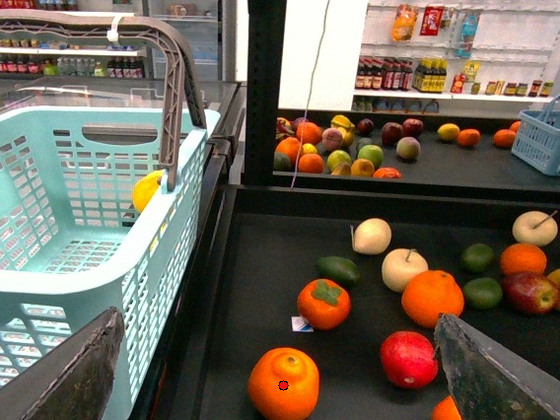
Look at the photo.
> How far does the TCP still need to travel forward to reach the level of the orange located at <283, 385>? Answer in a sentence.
I'd say 24.5cm.
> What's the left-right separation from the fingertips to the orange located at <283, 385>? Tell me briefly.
Maybe 3.9cm to the right.
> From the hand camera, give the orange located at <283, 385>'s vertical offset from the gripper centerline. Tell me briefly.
Roughly 31.9cm down.
